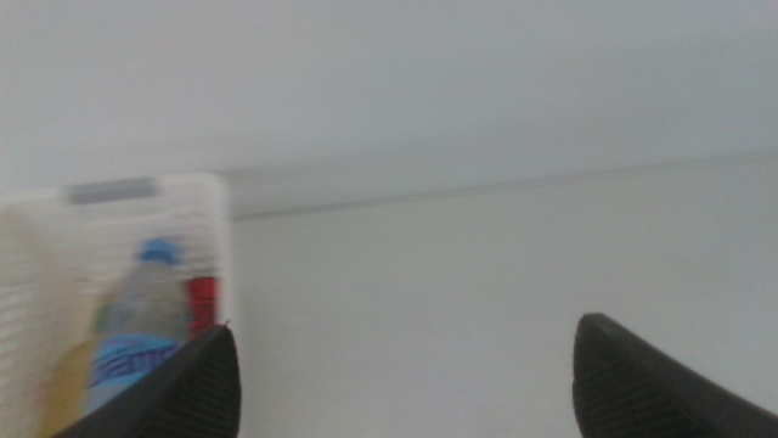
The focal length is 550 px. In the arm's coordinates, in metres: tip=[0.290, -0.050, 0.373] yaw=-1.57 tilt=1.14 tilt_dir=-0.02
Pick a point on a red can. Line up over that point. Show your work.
Red can: pixel (203, 305)
Spot straight below the gripper: below the image
Offset right in the image ~ -0.168 m
Offset up in the image ~ 0.242 m
Image right, in the arm's axes = (cos(yaw), sin(yaw)) = (cos(-1.57), sin(-1.57)) = (0.001, -1.000)
Image up, in the arm's axes = (-sin(yaw), cos(yaw)) = (1.000, 0.001)
Move = offset right * image right + offset up * image up = -0.168 * (0.001, -1.000) + 0.242 * (1.000, 0.001) = (0.242, 0.168) m
Target = tip + move = (0.290, -0.050) + (0.242, 0.168) = (0.532, 0.118) m
Length of the move = sqrt(0.242**2 + 0.168**2) = 0.295 m
Already lined up (within 0.02 m)? 0.295 >= 0.02, so no
